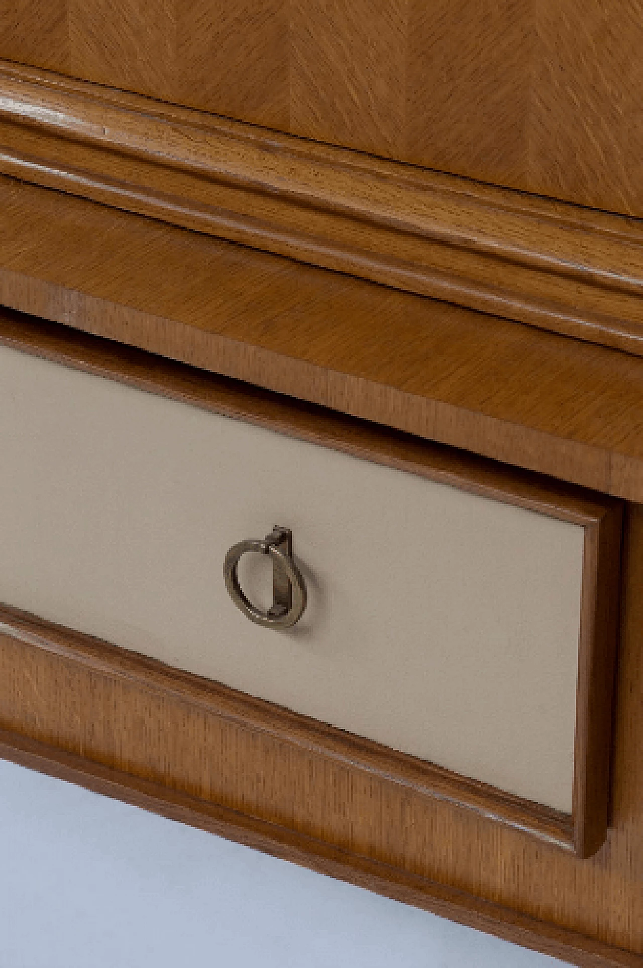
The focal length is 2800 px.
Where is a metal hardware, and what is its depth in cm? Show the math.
Location: (280, 580)
Edge pixels: (257, 539), (284, 627)
Span in the image = √((284 − 257)² + (627 − 539)²) = 92 px
Physical span ≈ 4.7 cm
Depth = focal length × physical span / span in the image = 2800 × 4.7 / 92 = 143.0 cm
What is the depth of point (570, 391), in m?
1.326
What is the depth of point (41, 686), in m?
1.634
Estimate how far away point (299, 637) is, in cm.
145.5
